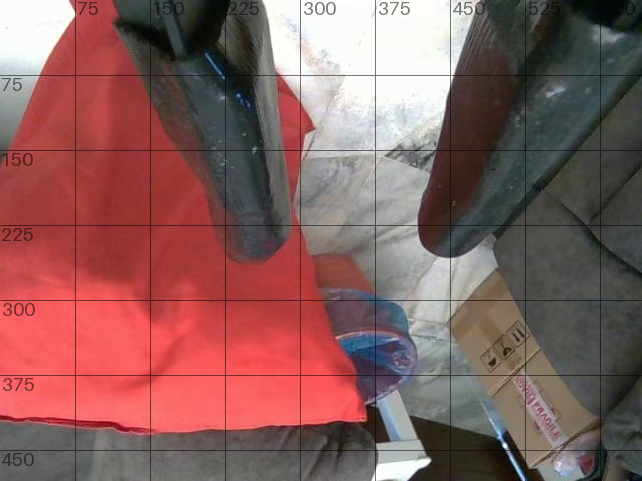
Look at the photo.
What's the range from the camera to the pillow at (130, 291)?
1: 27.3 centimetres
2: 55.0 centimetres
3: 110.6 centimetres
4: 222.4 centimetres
1
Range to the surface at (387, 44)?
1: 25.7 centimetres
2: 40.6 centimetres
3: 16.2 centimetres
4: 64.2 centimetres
4
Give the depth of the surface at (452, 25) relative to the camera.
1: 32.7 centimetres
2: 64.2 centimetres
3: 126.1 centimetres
2
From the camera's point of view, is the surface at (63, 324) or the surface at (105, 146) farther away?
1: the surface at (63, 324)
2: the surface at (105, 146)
2
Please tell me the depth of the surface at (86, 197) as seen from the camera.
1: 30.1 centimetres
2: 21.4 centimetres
1
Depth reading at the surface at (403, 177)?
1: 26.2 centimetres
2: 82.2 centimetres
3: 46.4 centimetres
2
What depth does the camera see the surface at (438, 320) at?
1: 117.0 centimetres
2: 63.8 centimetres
1
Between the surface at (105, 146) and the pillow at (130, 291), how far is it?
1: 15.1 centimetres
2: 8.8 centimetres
1
